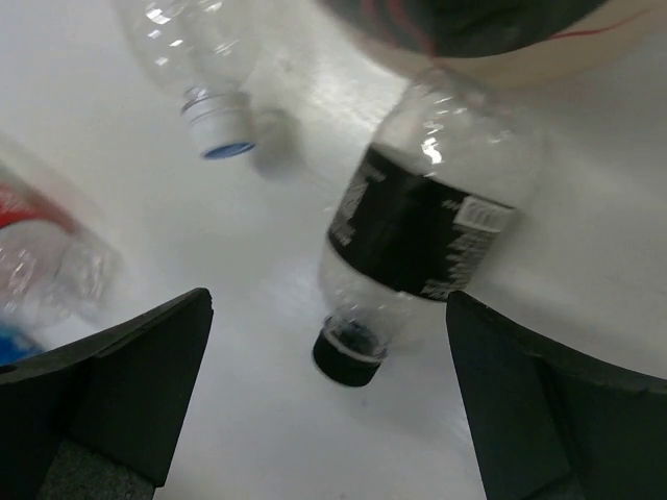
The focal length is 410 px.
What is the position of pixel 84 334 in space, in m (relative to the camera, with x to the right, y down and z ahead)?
(-0.186, 0.063, 0.292)

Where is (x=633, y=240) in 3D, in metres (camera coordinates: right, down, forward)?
(0.121, -0.003, 0.169)

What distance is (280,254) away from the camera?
0.23 metres

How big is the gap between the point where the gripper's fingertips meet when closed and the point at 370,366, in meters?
0.05

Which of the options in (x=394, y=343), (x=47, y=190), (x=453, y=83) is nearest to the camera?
(x=453, y=83)

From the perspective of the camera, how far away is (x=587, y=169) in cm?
17.1

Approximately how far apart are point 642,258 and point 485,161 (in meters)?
0.09

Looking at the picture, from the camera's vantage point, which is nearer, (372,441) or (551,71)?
(551,71)

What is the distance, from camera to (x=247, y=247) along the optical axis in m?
0.23

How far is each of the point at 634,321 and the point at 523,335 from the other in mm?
110

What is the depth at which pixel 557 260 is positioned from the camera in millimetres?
180

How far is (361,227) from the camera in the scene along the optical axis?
15.0 cm

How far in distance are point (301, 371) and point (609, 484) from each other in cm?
18.5

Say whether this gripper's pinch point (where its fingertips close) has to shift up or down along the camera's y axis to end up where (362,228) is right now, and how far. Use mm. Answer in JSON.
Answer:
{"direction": "up", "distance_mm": 26}

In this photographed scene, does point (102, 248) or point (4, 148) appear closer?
point (102, 248)

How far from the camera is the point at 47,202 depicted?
0.904ft

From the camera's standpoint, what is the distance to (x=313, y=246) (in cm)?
22.0

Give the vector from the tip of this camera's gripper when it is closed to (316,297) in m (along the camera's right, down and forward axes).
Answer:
(-0.009, 0.008, 0.074)

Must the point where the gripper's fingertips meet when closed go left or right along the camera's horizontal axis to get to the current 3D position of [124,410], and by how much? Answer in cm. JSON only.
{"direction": "left", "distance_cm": 4.3}

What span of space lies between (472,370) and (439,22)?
0.10 m

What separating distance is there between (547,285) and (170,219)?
0.698 feet

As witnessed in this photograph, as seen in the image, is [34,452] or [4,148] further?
[4,148]

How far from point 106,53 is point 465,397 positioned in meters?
0.28

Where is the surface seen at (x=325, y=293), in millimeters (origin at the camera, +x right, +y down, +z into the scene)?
(-7, 19, 174)

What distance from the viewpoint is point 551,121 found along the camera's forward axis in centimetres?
17.4

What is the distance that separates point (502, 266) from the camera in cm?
18.8

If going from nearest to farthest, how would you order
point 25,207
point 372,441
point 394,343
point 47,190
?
1. point 394,343
2. point 372,441
3. point 25,207
4. point 47,190
